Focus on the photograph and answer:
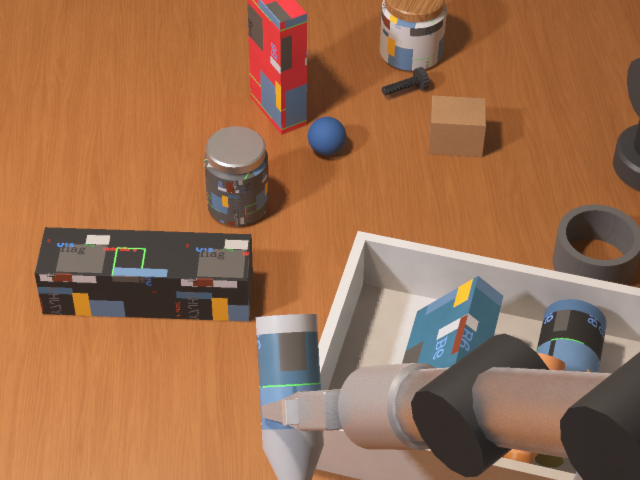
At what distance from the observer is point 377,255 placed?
1.58m

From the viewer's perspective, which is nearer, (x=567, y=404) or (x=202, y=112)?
(x=567, y=404)

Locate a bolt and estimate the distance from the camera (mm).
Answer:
(416, 80), 1835 mm

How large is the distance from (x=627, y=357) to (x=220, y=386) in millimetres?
435

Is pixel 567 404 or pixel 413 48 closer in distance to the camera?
pixel 567 404

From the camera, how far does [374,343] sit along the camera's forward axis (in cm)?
156.4

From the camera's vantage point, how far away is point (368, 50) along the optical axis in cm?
190.2

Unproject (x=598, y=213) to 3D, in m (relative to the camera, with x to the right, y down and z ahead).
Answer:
(0.315, -0.030, 1.645)

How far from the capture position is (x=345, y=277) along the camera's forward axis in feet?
5.03

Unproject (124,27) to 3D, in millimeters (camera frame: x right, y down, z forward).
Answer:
(-259, -282, 1929)

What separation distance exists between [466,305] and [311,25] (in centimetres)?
59.8

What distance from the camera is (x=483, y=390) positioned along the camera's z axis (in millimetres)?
1002

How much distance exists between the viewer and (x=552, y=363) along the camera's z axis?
140.6 cm

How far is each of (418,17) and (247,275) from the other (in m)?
0.46

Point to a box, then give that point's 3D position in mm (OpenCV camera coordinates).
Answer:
(278,61), at (-49, -210, 1709)

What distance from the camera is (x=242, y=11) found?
6.412 feet

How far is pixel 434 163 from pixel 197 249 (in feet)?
1.14

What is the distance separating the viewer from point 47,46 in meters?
1.90

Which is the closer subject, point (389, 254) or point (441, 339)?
point (441, 339)
